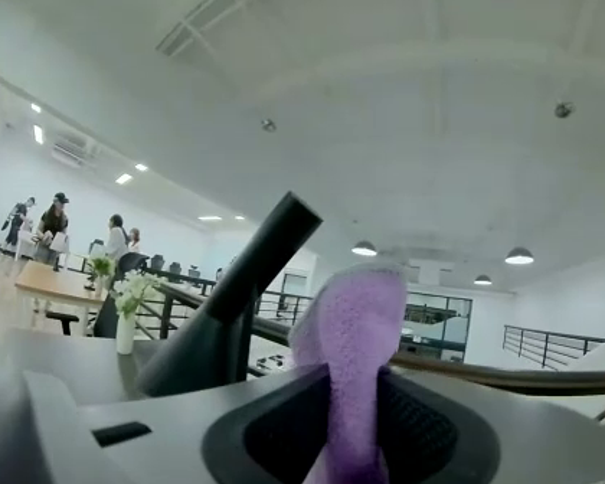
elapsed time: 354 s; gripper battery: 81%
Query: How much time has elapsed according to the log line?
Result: The elapsed time is 354 s.
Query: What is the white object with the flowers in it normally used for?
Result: Holding flowers
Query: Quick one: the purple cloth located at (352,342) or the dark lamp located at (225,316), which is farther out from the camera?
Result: dark lamp
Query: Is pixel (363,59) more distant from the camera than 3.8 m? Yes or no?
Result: No.
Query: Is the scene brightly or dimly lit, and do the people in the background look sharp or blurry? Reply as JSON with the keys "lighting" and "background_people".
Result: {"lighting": "bright", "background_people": "blurry"}
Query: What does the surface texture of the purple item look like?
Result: Soft and fuzzy
